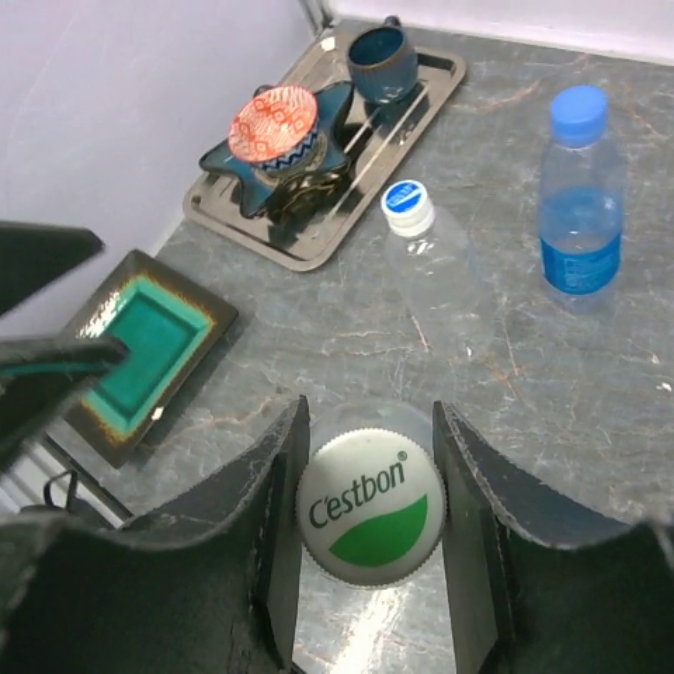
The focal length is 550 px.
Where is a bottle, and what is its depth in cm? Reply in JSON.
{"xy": [584, 167], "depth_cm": 35.0}
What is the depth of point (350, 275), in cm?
60.1
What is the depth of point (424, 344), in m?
0.538
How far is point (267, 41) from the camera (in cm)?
81.0
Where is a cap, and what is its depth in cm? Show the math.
Position in the image: (369, 494)
Endpoints: (370, 428), (370, 586)
Span in pixels = 586 - 428 = 158 px
Actual span ≈ 3.2 cm
Distance = focal length × actual span / span in pixels = 550 × 3.2 / 158 = 11.1 cm
